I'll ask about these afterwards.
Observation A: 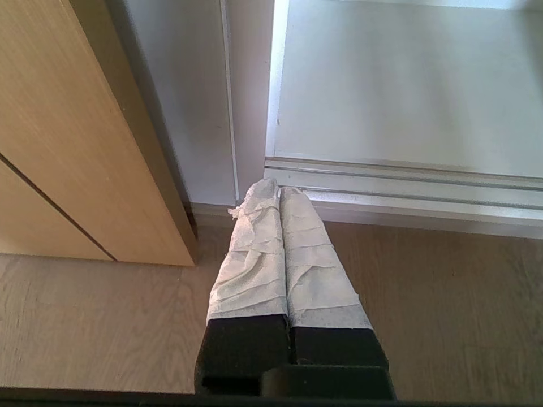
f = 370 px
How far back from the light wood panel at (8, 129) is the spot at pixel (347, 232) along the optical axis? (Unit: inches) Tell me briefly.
Around 18.6 in, I think.

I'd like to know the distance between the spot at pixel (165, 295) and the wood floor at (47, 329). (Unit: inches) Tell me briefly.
Approximately 8.8 in.

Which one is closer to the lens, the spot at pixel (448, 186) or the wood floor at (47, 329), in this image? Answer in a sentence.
The wood floor at (47, 329) is the nearer one.

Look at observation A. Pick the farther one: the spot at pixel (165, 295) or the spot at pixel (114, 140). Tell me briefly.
Farther: the spot at pixel (165, 295)

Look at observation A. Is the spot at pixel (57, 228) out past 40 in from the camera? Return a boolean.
false

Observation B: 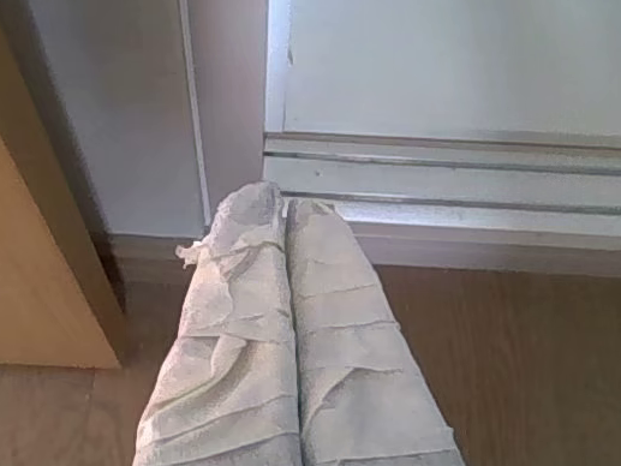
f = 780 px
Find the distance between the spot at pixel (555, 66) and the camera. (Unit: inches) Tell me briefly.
Around 33.3 in.

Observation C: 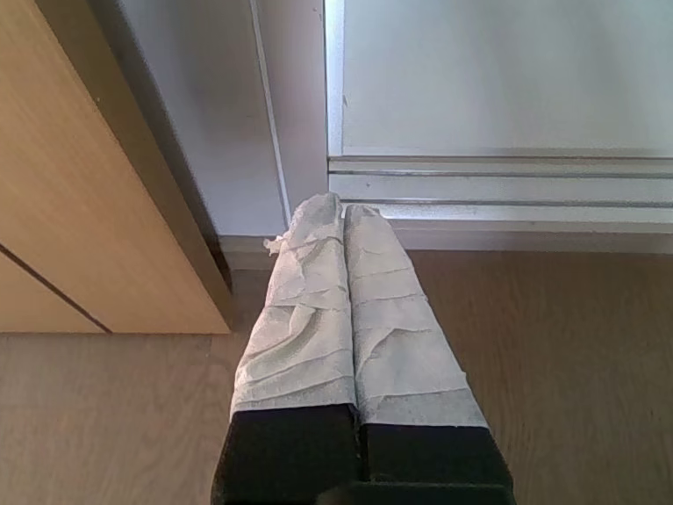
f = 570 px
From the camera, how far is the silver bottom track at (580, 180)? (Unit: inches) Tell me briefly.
30.6 in.

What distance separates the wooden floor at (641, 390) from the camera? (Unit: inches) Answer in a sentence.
I'd say 29.2 in.

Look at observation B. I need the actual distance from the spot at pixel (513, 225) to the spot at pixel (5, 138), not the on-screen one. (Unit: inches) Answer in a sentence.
They're about 20.6 in apart.

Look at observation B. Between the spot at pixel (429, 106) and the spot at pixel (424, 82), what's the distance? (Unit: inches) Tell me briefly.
approx 1.1 in

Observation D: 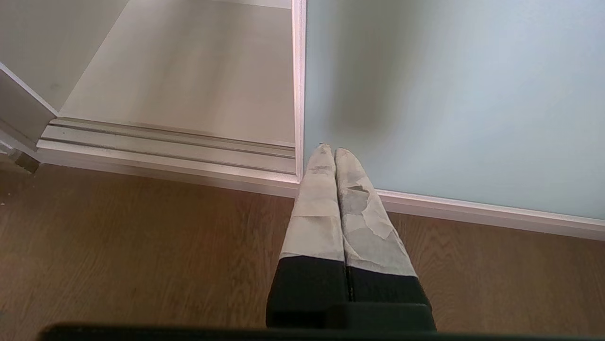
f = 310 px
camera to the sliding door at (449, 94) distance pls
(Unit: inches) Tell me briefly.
Somewhere near 15.5 in.

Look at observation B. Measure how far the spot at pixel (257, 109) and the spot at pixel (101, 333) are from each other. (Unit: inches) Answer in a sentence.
The distance is about 8.5 in.

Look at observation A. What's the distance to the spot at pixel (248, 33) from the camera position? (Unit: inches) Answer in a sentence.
The camera is 15.3 in from the spot at pixel (248, 33).

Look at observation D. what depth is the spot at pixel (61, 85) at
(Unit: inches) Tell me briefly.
Approximately 30.7 in.

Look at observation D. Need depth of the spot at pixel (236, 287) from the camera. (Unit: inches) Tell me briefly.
Somewhere near 27.2 in.

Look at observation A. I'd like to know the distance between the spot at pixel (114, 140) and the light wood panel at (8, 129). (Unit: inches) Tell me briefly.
4.0 in

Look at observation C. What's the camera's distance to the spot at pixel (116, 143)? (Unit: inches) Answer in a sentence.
The camera is 13.4 in from the spot at pixel (116, 143).

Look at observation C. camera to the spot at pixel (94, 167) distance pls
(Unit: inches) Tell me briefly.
Estimated at 14.3 in.

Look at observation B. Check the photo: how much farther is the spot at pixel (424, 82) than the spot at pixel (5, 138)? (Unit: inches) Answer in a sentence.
The spot at pixel (424, 82) is 18.1 in farther back.

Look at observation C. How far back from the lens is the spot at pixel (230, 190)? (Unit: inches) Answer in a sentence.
The spot at pixel (230, 190) sits about 24.7 in away.

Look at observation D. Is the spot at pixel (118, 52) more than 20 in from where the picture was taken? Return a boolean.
true

